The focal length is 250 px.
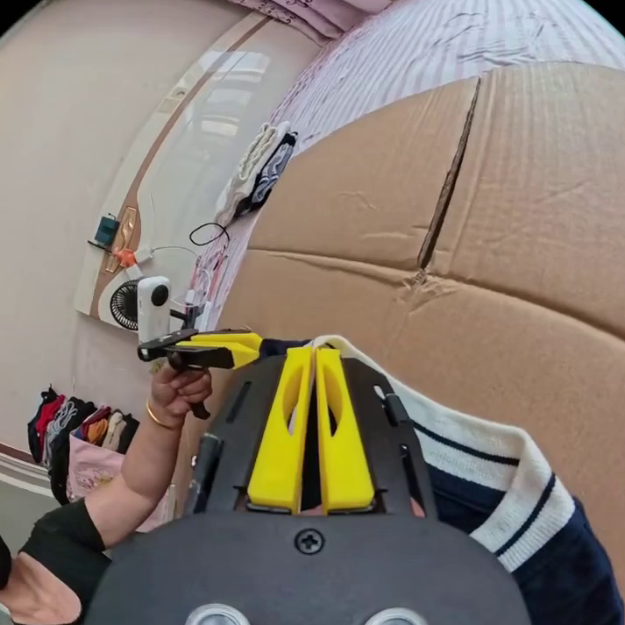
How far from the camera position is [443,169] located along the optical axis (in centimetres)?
32.3

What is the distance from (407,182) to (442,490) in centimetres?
44.4

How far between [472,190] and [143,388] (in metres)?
2.658

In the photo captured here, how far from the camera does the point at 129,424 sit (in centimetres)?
170.9

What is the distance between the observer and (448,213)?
298 mm

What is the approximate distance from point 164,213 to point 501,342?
1.985 metres

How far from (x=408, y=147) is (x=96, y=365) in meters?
2.611

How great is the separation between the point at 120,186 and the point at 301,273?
1849 mm

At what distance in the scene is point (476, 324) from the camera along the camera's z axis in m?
0.230

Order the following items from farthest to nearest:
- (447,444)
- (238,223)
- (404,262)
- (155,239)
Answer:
(155,239), (238,223), (404,262), (447,444)

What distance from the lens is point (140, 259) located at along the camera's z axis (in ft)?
4.916

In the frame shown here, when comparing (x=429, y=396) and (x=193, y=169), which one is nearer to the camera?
(x=429, y=396)

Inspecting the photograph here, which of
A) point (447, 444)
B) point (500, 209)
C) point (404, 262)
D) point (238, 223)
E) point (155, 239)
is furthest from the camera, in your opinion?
point (155, 239)

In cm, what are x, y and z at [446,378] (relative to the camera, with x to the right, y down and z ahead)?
(14.6, 6.7, 23.6)

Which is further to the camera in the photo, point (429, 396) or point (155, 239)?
point (155, 239)

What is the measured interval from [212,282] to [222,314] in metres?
0.455

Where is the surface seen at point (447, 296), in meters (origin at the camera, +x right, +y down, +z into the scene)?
(0.160, -0.023, 0.268)

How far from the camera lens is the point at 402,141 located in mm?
420

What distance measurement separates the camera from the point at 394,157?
1.388 feet

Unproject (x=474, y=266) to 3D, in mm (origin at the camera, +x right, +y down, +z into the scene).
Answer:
(187, -58, 251)

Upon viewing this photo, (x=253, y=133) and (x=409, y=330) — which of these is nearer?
(x=409, y=330)

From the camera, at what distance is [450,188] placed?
0.304 meters

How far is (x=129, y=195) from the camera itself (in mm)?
1424
